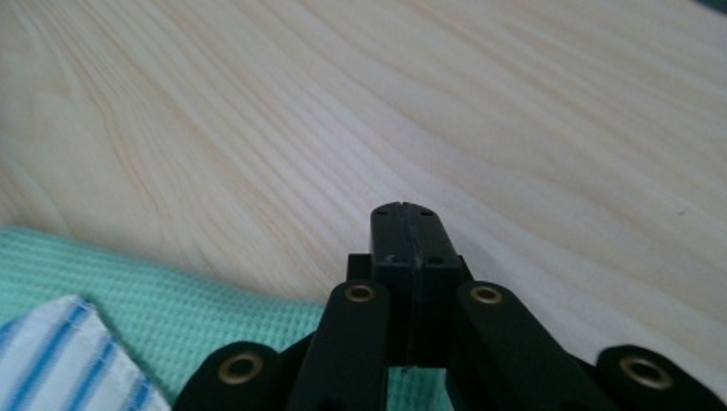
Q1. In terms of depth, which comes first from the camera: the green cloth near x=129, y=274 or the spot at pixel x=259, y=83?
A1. the green cloth near x=129, y=274

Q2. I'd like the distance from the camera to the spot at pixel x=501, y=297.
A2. about 68 millimeters

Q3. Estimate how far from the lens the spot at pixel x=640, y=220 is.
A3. about 130 millimeters

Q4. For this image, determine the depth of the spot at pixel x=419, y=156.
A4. about 145 millimeters

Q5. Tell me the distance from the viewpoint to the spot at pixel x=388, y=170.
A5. about 143 millimeters

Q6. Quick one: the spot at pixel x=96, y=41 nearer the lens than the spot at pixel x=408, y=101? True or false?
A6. false

